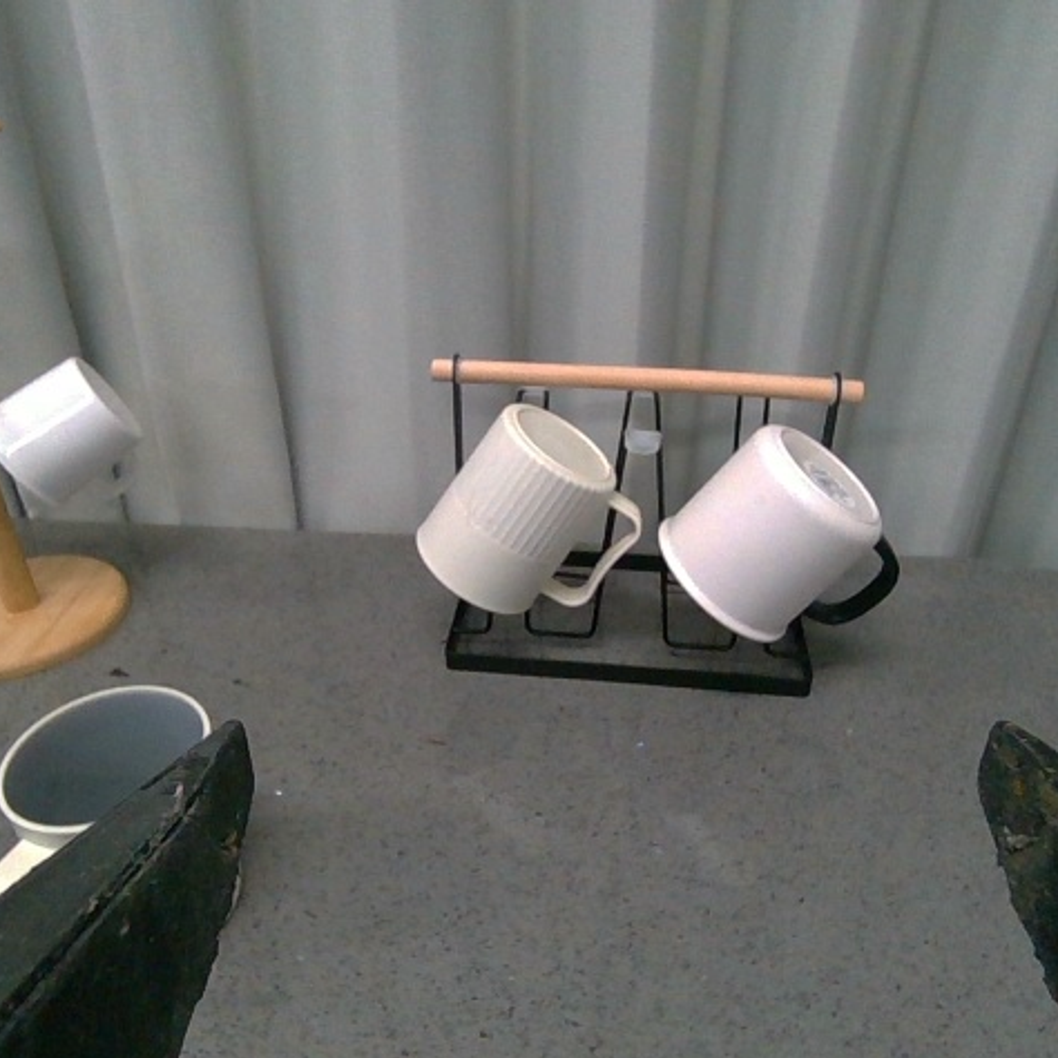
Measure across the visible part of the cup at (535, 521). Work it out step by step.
True size ~ 11.5 cm
Edges: (476, 606), (592, 442)
Size in the image = sqrt((592 - 476)**2 + (606 - 442)**2) = 201 px
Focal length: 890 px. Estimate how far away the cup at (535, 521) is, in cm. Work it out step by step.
Distance = focal length * true size / size in the image = 890 * 11.5 / 201 = 50.9 cm
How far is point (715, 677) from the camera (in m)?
0.540
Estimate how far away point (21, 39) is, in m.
0.553
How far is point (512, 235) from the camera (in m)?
0.606
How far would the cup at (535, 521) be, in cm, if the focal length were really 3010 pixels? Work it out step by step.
Distance = focal length * true size / size in the image = 3010 * 11.5 / 201 = 172.2 cm
